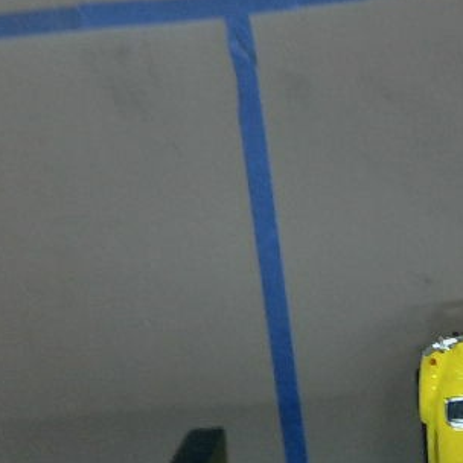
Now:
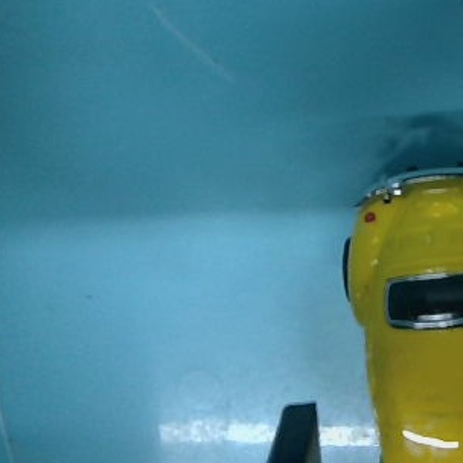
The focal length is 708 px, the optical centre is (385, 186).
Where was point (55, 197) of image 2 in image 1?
out of view
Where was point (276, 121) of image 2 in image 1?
out of view
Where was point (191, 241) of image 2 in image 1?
out of view
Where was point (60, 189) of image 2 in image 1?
out of view
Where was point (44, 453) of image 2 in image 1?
out of view
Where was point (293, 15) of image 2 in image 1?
out of view
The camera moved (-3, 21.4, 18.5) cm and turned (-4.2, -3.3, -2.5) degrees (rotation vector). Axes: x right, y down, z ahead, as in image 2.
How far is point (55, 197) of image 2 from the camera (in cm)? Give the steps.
Same point in image 1: out of view, so can't triangulate
Depth: about 18.7 cm
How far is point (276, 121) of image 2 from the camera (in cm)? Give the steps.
Same point in image 1: out of view, so can't triangulate
Depth: about 17.6 cm
